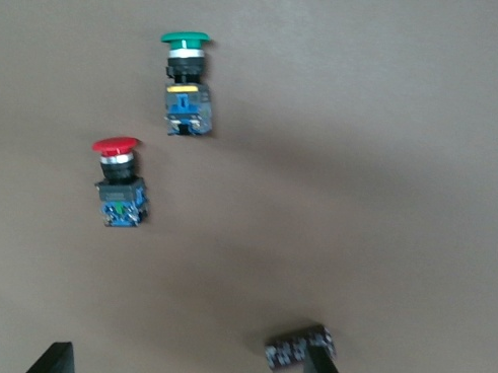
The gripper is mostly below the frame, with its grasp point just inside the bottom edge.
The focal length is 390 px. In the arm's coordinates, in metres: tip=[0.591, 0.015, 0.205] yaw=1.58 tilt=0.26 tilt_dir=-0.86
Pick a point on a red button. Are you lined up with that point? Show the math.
Red button: at (118, 145)
Where the gripper would land: (250, 213)
Gap right in the image ≈ -0.110 m
Gap up in the image ≈ 0.065 m
Image right, in the arm's axes = (cos(yaw), sin(yaw)) = (cos(1.58), sin(1.58)) = (-0.009, 1.000)
Image up, in the arm's axes = (-sin(yaw), cos(yaw)) = (-1.000, -0.009)
Move = gap right × image right + gap up × image up = -0.110 × (-0.009, 1.000) + 0.065 × (-1.000, -0.009) = (-0.064, -0.111) m
Goal = tip + move = (0.591, 0.015) + (-0.064, -0.111) = (0.527, -0.096) m
Distance to move = √((-0.064)² + (-0.111)²) = 0.128 m
Lined up (within 0.02 m)? 0.128 ≥ 0.02, so no
